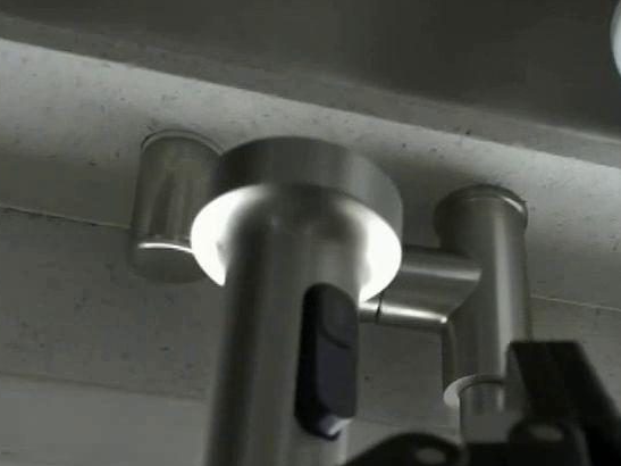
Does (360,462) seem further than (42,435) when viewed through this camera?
No

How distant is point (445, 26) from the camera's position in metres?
0.475

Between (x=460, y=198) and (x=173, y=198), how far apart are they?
0.152 meters

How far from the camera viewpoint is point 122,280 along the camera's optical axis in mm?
476

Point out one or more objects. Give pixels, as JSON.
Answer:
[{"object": "tap nozzle", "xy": [263, 355]}]

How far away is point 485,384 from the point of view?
39.2cm

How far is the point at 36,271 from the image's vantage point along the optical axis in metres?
0.468

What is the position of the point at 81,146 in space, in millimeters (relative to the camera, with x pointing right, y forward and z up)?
(-117, 449, 44)

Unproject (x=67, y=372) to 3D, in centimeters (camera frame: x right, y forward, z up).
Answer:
(-12.4, 43.7, -7.2)

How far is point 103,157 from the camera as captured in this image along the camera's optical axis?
17.86 inches

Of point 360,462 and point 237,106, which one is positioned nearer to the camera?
point 360,462

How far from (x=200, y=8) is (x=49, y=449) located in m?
0.231

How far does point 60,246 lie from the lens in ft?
1.578

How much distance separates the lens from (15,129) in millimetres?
443

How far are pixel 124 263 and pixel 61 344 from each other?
0.198ft

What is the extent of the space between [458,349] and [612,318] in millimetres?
168

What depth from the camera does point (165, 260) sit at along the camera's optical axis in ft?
1.345

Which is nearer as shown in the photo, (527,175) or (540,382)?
(540,382)
